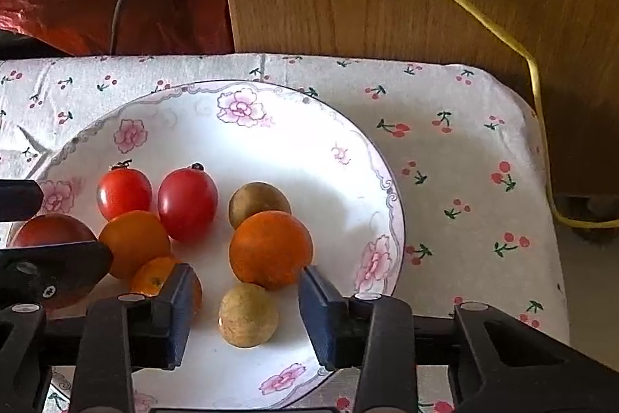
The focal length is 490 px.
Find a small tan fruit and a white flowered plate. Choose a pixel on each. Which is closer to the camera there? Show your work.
Small tan fruit: at (248, 316), depth ~ 18.1 cm
White flowered plate: at (298, 142), depth ~ 24.8 cm
Compare the depths: 18.1 < 24.8
Closer to the camera: small tan fruit
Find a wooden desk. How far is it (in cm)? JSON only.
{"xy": [442, 11], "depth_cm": 26.8}
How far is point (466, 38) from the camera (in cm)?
27.6
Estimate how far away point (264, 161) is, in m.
0.254
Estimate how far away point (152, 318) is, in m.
0.098
